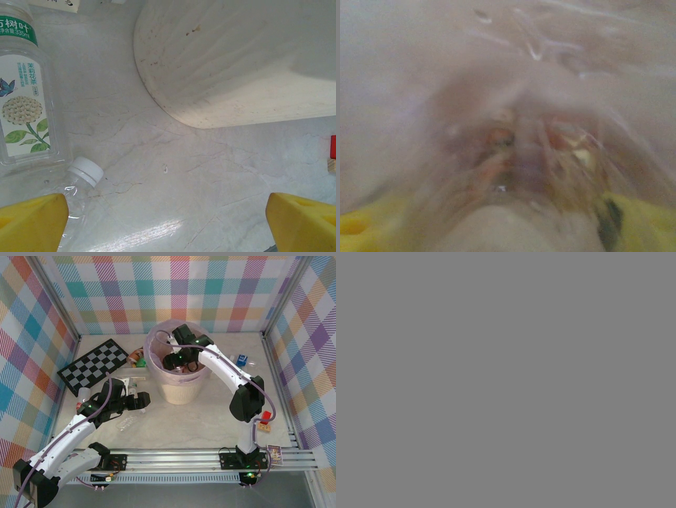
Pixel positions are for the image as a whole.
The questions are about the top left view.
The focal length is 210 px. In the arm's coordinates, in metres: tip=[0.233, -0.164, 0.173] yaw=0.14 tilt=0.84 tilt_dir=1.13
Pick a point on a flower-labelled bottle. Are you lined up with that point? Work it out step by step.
Flower-labelled bottle: pixel (23, 105)
Spot straight below the gripper: (96, 187)
Gap right in the picture ~ -0.066 m
Gap up in the picture ~ 0.063 m
Picture right, in the arm's axes = (cos(yaw), sin(yaw)) = (cos(0.14), sin(0.14)) = (0.990, 0.140)
Picture up, in the arm's axes = (-sin(yaw), cos(yaw)) = (-0.140, 0.990)
Move = gap right * picture right + gap up * picture up = -0.066 * (0.990, 0.140) + 0.063 * (-0.140, 0.990) = (-0.074, 0.053) m
New position = tip + move = (0.233, -0.164) + (-0.074, 0.053) = (0.159, -0.111) m
Length of the move = sqrt((-0.074)**2 + 0.053**2) = 0.091 m
Lined up (within 0.02 m)? 0.091 >= 0.02, so no
